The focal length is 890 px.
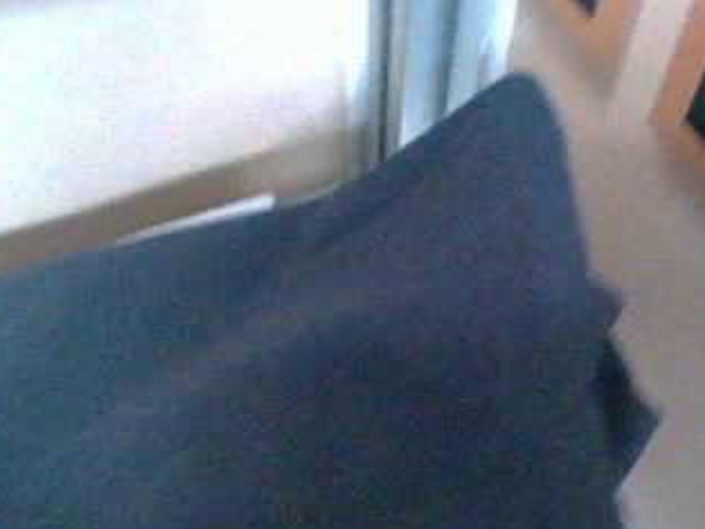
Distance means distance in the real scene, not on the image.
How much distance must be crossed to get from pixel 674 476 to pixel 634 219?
0.075 metres

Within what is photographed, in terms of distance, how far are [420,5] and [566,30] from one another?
0.048 meters

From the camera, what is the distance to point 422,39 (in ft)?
0.939

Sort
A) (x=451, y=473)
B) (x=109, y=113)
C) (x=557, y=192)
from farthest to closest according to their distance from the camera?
(x=109, y=113), (x=557, y=192), (x=451, y=473)

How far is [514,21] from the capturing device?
10.69 inches

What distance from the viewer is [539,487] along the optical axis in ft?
0.589

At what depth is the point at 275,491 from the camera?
184mm

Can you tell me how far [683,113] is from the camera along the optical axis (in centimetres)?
22.0

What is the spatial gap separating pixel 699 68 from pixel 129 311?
155mm

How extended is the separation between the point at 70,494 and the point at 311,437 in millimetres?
56

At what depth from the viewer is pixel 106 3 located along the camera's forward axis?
270mm

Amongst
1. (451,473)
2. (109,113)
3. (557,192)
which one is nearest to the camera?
(451,473)

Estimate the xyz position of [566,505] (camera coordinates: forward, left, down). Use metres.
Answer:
(0.177, -0.044, 0.049)

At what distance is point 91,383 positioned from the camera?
22.4 centimetres

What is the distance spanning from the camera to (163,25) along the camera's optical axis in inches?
11.11

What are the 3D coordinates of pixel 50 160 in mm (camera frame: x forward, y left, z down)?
(304, 98, -33)

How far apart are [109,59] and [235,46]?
0.040m

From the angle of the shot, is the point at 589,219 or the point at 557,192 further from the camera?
the point at 589,219

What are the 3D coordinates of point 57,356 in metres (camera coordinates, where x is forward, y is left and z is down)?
(0.231, 0.074, 0.024)

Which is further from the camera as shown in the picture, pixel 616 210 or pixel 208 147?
pixel 208 147

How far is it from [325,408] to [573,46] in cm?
13.1

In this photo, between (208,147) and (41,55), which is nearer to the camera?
(41,55)

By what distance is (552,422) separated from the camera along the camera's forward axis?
187 mm
